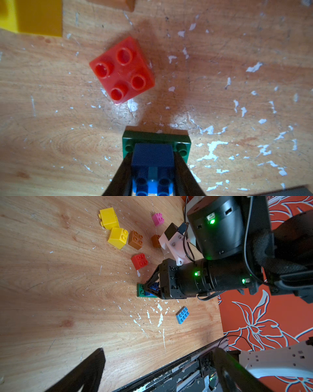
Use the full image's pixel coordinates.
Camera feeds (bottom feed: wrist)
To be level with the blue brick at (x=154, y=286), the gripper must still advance 17.0 cm.
